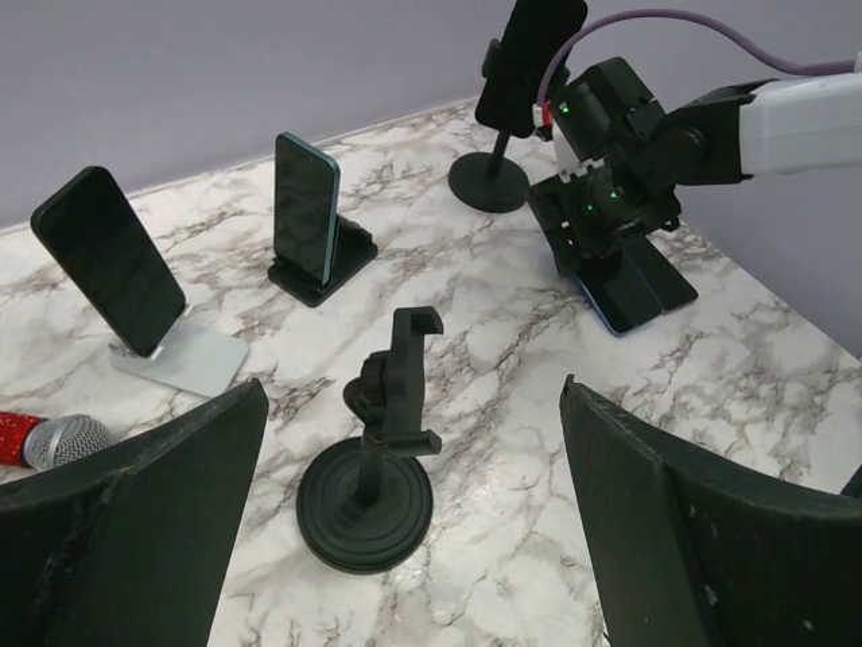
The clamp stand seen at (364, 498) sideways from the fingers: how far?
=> The left-right offset of the clamp stand seen at (364, 498) with respect to the end effector is 0.049m to the left.
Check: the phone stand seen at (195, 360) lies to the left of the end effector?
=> yes
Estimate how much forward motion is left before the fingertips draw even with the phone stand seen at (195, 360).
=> In the pointing direction, the distance still to close between the jaws and the phone stand seen at (195, 360) is 0.210m.
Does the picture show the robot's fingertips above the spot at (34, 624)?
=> Yes.
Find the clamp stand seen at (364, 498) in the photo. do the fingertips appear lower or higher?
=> In the photo, the fingertips appear higher than the clamp stand seen at (364, 498).
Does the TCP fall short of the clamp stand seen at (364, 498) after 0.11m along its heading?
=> no
